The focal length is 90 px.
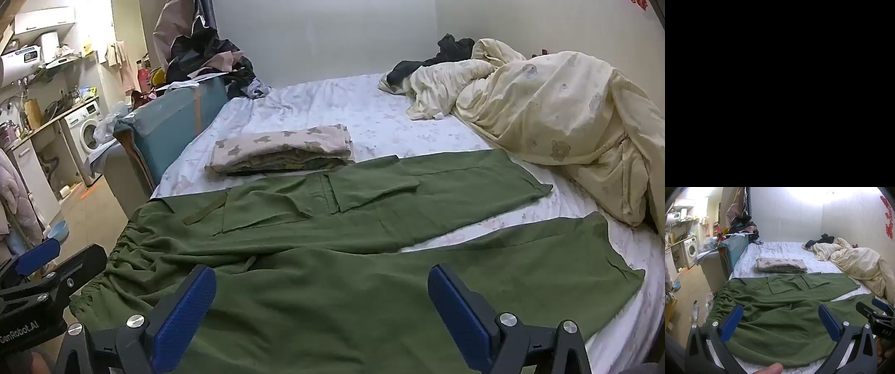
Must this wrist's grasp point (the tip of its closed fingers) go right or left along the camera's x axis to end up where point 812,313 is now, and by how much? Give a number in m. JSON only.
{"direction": "right", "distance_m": 0.128}

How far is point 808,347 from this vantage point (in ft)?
0.69

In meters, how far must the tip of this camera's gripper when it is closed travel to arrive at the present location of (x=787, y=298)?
0.25

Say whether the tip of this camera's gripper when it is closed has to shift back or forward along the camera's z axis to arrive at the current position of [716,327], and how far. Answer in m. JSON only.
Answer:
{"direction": "back", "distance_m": 0.075}

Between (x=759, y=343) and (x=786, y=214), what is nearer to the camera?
(x=759, y=343)

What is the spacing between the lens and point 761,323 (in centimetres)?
25.7

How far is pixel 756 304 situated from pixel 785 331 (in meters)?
0.14

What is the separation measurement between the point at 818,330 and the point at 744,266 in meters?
0.57

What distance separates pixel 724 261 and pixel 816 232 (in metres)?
1.93

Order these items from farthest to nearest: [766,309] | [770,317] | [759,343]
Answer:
[766,309]
[770,317]
[759,343]

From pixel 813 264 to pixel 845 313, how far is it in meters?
0.52

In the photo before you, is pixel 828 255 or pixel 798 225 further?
pixel 798 225

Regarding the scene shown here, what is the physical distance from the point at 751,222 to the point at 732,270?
0.93m

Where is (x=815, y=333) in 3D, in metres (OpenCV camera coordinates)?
(0.126, 0.193, 0.254)

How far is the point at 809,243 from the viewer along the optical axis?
48.65 inches

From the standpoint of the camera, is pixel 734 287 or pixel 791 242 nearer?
pixel 734 287

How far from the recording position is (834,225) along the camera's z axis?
1.21 meters

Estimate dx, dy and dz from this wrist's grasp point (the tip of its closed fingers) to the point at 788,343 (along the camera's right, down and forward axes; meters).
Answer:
(0.025, 0.156, 0.085)

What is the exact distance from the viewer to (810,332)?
259mm

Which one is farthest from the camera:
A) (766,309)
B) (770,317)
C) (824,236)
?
(824,236)

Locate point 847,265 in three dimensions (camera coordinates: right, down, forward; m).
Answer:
(0.627, -0.131, 0.654)

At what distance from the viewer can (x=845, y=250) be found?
68.9 cm

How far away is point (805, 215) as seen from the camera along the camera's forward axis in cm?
142.3

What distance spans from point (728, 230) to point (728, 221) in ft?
0.46

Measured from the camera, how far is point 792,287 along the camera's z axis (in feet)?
1.52

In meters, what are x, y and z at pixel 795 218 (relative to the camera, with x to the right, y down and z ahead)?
(0.296, -1.216, 1.433)

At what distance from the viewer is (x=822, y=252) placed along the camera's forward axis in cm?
95.6
